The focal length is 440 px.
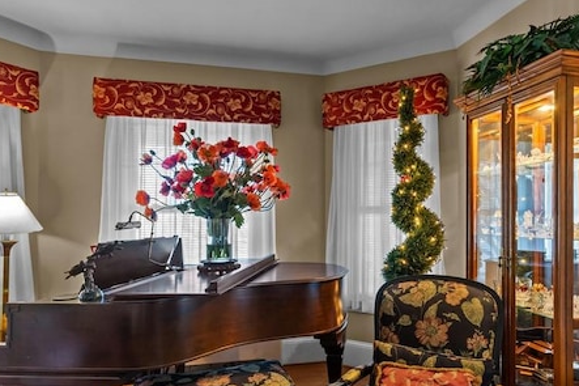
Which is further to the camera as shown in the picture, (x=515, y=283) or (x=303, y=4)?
(x=303, y=4)

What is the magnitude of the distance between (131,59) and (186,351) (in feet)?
9.32

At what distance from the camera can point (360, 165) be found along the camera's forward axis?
3901 mm

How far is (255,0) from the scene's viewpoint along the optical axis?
304cm

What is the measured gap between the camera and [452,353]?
206 cm

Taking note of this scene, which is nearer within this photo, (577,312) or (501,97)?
(577,312)

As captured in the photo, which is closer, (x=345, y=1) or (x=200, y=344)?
(x=200, y=344)

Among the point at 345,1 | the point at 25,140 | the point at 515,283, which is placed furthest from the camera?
the point at 25,140

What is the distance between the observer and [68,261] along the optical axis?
3698 mm

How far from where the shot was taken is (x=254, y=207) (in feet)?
8.21

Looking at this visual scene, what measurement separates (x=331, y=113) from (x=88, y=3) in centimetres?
203

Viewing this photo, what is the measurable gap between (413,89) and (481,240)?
1298 millimetres

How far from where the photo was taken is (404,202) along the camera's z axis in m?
2.98

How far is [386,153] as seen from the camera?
3785mm

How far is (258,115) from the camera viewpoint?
3963 mm

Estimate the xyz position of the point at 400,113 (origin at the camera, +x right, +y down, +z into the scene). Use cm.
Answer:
(79, -56, 307)

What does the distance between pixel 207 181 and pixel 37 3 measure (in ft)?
6.51

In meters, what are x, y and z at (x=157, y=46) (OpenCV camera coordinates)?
(-1.11, -1.23, 3.86)

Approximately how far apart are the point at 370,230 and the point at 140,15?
8.11 ft

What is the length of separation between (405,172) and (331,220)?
1175mm

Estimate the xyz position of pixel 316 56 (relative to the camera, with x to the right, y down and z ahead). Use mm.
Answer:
(259, -1227, 4021)

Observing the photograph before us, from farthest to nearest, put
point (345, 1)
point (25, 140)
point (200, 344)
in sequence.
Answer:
point (25, 140), point (345, 1), point (200, 344)

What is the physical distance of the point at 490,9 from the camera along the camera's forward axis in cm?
302
